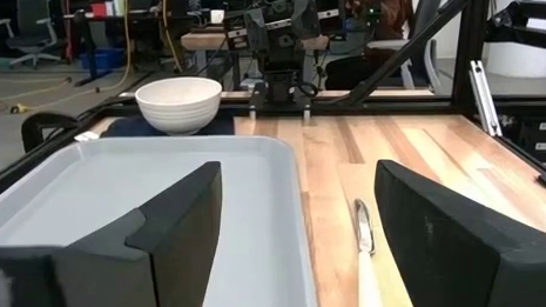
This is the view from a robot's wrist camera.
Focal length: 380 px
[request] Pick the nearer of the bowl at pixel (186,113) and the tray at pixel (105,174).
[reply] tray
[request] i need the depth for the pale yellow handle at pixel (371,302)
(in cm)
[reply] 29.9
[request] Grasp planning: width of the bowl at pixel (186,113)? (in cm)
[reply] 12.8
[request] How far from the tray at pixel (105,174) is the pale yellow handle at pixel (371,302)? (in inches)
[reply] 15.7
